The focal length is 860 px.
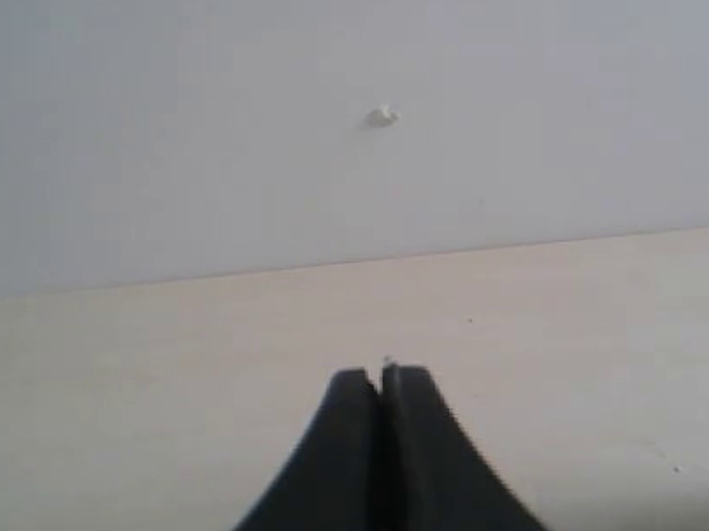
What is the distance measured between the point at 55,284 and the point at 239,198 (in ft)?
0.534

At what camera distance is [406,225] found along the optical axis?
706 mm

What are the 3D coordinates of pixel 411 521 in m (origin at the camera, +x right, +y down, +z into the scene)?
(0.005, 0.024, 0.082)

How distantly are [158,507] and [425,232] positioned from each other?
0.335 metres

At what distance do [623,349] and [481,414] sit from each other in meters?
0.120

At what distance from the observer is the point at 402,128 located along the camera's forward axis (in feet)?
2.185

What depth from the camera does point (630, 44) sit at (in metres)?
0.652

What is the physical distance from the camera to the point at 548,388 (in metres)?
0.529

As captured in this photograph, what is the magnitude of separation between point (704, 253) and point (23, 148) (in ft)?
1.753

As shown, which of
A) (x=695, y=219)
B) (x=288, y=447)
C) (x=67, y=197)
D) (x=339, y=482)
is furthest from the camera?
(x=695, y=219)

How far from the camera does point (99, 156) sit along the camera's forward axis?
2.138 feet

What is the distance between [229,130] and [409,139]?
0.140 meters

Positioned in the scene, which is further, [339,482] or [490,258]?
[490,258]

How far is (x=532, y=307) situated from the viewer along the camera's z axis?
62.6cm

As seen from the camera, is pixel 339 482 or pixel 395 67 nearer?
pixel 339 482

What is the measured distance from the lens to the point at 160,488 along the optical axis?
46.9 cm

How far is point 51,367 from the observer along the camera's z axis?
23.33 inches

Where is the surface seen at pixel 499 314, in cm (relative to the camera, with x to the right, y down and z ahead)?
(10.3, 3.5, 61.8)

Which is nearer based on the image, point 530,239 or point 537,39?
point 537,39

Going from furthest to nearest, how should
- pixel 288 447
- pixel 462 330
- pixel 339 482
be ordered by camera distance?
1. pixel 462 330
2. pixel 288 447
3. pixel 339 482

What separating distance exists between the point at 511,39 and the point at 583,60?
61 millimetres

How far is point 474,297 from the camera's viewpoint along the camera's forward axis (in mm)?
647

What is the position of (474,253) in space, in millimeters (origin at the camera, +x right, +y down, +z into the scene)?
(101, -10, 720)
